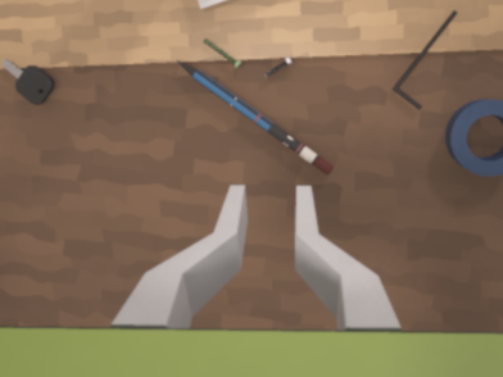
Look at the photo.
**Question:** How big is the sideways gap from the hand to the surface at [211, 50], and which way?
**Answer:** 2.3 inches to the left

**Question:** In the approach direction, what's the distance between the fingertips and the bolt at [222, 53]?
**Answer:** 7.9 inches

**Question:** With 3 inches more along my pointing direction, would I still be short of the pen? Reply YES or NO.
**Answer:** YES

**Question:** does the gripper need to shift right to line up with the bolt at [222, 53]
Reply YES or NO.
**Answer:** NO

